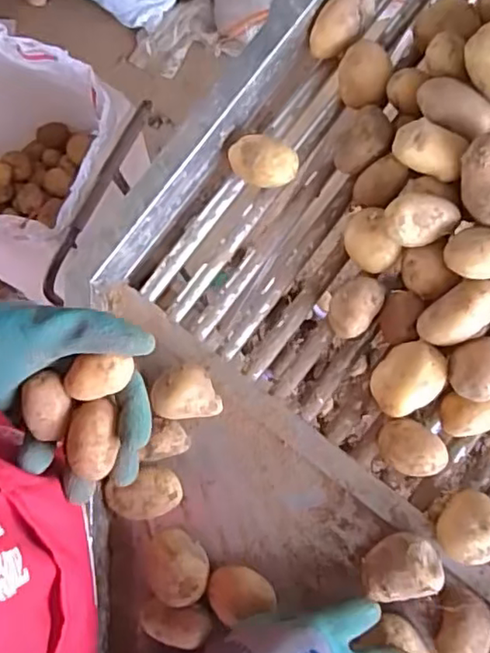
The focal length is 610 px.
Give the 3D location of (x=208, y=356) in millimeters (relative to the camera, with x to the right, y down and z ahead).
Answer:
(-33, 28, 553)

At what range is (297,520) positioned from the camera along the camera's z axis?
520mm

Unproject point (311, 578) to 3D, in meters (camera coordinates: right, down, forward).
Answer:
(0.057, 0.216, 0.515)

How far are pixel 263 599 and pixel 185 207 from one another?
0.35 meters

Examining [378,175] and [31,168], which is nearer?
[378,175]

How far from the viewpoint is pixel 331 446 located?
532mm

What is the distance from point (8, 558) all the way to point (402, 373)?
318 mm

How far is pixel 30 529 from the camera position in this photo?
34.3cm

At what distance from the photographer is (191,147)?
0.53 m

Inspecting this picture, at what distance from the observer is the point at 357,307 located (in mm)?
511

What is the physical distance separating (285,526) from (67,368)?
241mm

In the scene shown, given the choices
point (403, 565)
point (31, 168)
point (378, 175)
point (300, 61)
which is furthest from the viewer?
point (31, 168)

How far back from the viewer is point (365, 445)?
1.733ft

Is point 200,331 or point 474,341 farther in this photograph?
point 200,331

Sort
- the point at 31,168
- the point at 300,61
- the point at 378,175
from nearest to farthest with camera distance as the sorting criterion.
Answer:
the point at 378,175, the point at 300,61, the point at 31,168

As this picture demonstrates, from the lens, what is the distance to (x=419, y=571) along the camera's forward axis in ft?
1.54

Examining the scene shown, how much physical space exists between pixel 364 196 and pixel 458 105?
0.341 feet

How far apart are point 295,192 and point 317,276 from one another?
83 millimetres

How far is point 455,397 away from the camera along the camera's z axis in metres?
0.50

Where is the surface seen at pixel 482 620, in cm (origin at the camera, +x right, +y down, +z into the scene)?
(18.7, 23.0, 46.8)

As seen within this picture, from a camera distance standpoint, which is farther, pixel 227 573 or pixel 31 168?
pixel 31 168

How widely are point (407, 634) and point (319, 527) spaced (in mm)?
106

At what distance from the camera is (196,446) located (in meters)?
0.54
